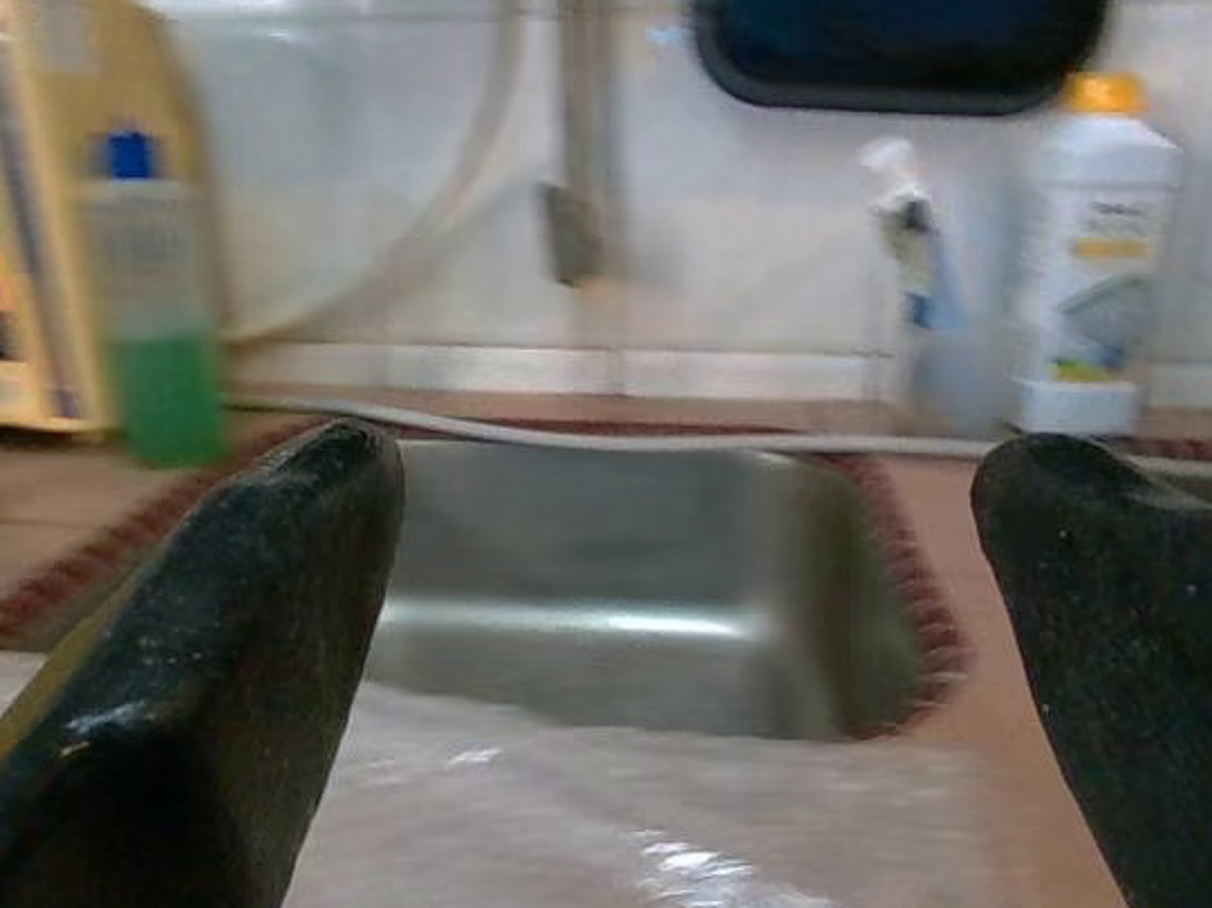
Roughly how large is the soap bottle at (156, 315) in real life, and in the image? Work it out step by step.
Physical size ≈ 19.7 cm
Edge pixels: (132, 128), (176, 464)
Size in the image = √((176 − 132)² + (464 − 128)²) = 339 px
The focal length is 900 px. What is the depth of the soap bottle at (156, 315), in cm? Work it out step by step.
Distance from the camera = focal length × physical size / size in the image = 900 × 19.7 / 339 = 52.3 cm
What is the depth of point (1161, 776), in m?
0.070
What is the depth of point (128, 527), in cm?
47.1
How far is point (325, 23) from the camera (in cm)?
63.6
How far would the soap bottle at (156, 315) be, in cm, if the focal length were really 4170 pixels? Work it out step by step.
Distance from the camera = focal length × physical size / size in the image = 4170 × 19.7 / 339 = 242.3 cm
